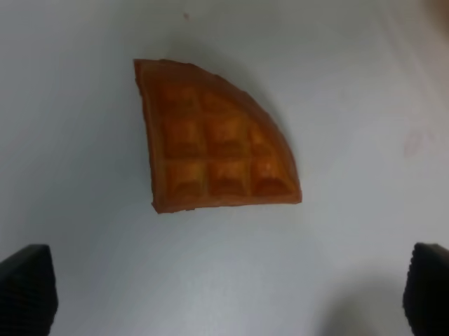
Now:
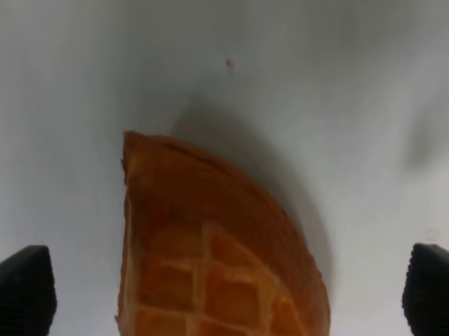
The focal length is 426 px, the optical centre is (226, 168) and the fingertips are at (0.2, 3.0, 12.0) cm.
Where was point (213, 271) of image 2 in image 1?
[206, 120]
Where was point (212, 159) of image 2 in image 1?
[189, 63]
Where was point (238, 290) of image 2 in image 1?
[224, 130]
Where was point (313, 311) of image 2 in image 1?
[273, 135]
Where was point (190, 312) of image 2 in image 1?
[199, 158]
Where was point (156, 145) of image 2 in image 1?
[153, 60]
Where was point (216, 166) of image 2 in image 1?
[192, 67]
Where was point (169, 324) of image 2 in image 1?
[188, 171]
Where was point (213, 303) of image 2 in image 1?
[211, 146]
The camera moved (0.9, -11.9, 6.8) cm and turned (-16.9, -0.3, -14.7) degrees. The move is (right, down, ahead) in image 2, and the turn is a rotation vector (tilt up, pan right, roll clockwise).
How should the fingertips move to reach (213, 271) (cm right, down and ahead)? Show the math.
Match in image 1: (206, 120)
Lens distortion: small
Corrected for the turn = (206, 120) rotated by (16.9, 0.3, 14.7) degrees = (238, -18)
Parallax in y = -18 - 271 = -289 px
Pixels from centre = -18 - 168 = -186 px
Depth = (focal length * move down - pixels from centre * move ahead) / parallax = (426 * (-11.9) - (-186) * 6.8) / (-289) = (-5069.4 - (-1264.8)) / (-289) = -3804.6 / (-289) = 13.2 cm
Right of the camera = (x - centre x) * depth / focal length = (213 - 226) * 13.2 / 426 = -0.4 cm
Down from the camera = (y - centre y) * depth / focal length = (271 - 168) * 13.2 / 426 = 3.2 cm
Offset = (right, down, depth) - fingertips = (-0.4, 3.2, 13.2) - (0.2, 3.0, 12.0) = (-0.6, 0.2, 1.2) cm
Between the fingers? maybe
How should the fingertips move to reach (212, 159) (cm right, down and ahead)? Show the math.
Match in image 1: (189, 63)
Lens distortion: small
Corrected for the turn = (189, 63) rotated by (16.9, 0.3, 14.7) degrees = (236, -91)
Parallax in y = -91 - 159 = -250 px
Pixels from centre = -91 - 168 = -259 px
Depth = (focal length * move down - pixels from centre * move ahead) / parallax = (426 * (-11.9) - (-259) * 6.8) / (-250) = (-5069.4 - (-1761.2)) / (-250) = -3308.2 / (-250) = 13.2 cm
Right of the camera = (x - centre x) * depth / focal length = (212 - 226) * 13.2 / 426 = -0.4 cm
Down from the camera = (y - centre y) * depth / focal length = (159 - 168) * 13.2 / 426 = -0.3 cm
Offset = (right, down, depth) - fingertips = (-0.4, -0.3, 13.2) - (0.2, 3.0, 12.0) = (-0.6, -3.3, 1.2) cm
Between the fingers? no
